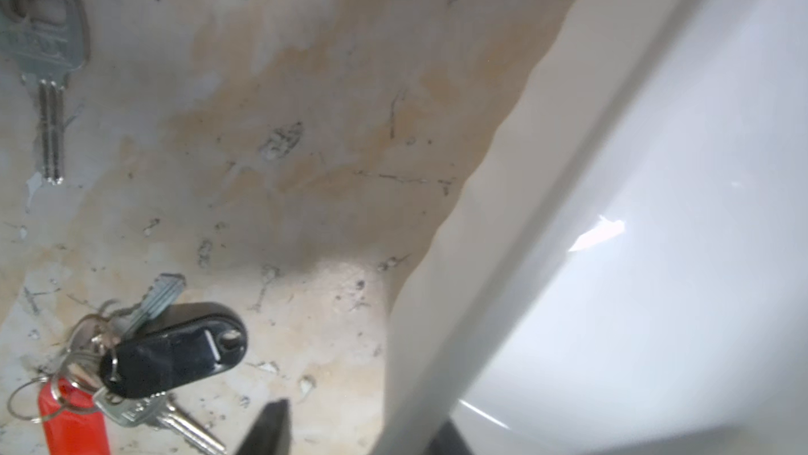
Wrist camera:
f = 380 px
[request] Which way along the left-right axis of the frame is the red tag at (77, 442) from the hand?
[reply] left
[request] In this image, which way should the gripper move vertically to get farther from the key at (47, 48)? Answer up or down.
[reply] down
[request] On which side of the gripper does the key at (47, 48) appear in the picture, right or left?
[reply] left
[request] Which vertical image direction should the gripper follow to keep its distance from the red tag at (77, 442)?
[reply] up
